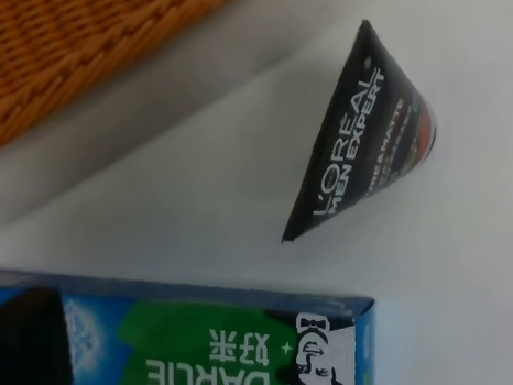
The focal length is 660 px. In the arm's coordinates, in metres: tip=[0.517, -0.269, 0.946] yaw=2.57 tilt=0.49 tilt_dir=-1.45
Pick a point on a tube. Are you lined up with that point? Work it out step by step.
Tube: pixel (364, 132)
Going straight down, the gripper lands at: (471, 223)
Error right in the image ≈ -0.028 m
Error up in the image ≈ 0.043 m
Image right, in the arm's axes = (cos(yaw), sin(yaw)) = (cos(2.57), sin(2.57)) = (-0.841, 0.541)
Image up, in the arm's axes = (-sin(yaw), cos(yaw)) = (-0.541, -0.841)
Move = error right × image right + error up × image up = -0.028 × (-0.841, 0.541) + 0.043 × (-0.541, -0.841) = (0.000, -0.051) m
Target = tip + move = (0.517, -0.269) + (0.000, -0.051) = (0.517, -0.320) m
Distance to move = √(0.000² + (-0.051)²) = 0.051 m
Lined up (within 0.02 m)? 0.051 ≥ 0.02, so no
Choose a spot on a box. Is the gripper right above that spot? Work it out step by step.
Box: pixel (188, 362)
Going straight down, the gripper lands at: (471, 223)
Error right in the image ≈ -0.134 m
Error up in the image ≈ -0.069 m
Image right, in the arm's axes = (cos(yaw), sin(yaw)) = (cos(2.57), sin(2.57)) = (-0.841, 0.541)
Image up, in the arm's axes = (-sin(yaw), cos(yaw)) = (-0.541, -0.841)
Move = error right × image right + error up × image up = -0.134 × (-0.841, 0.541) + (-0.069) × (-0.541, -0.841) = (0.150, -0.014) m
Target = tip + move = (0.517, -0.269) + (0.150, -0.014) = (0.667, -0.283) m
Distance to move = √(0.150² + (-0.014)²) = 0.151 m
Lined up (within 0.02 m)? 0.151 ≥ 0.02, so no
